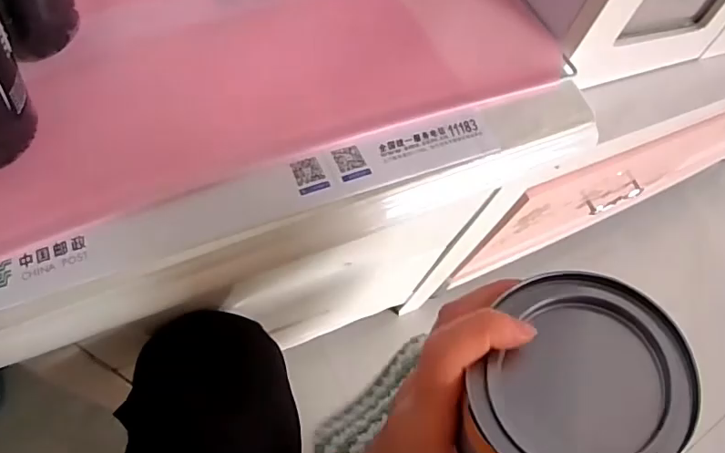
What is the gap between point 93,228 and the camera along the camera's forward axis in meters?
0.271

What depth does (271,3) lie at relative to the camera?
351 mm

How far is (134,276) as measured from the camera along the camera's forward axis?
26.9cm

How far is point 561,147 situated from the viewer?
0.377 meters

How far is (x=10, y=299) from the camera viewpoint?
0.248m

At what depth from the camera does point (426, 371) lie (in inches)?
8.07

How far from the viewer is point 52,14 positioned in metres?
0.296

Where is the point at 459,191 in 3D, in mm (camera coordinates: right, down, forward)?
(61, -22, 349)

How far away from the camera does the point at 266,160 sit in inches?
12.07

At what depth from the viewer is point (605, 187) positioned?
2.201 feet
